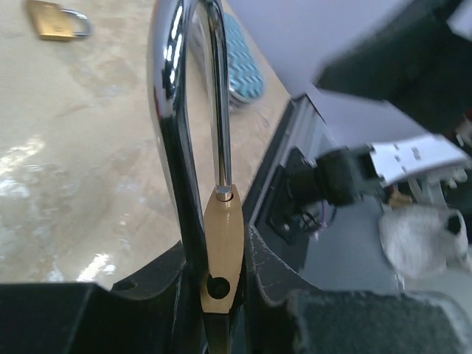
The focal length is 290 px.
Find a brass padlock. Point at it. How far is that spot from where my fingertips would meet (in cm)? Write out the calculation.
Where the fingertips would meet: pixel (224, 226), depth ≈ 14.8 cm
Brass padlock: pixel (51, 21), depth ≈ 28.1 cm
Ahead = object depth − fingertip depth = 28.1 − 14.8 = 13.3 cm
Right of the fingertips ≈ -17.9 cm
Down from the fingertips ≈ -18.0 cm
Straight-line distance = √(ahead² + right² + down²) = √(13.3² + (-17.9)² + (-18.0)²) = 28.7 cm
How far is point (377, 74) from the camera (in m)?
0.155
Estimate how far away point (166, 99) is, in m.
0.057
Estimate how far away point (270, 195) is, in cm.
47.9
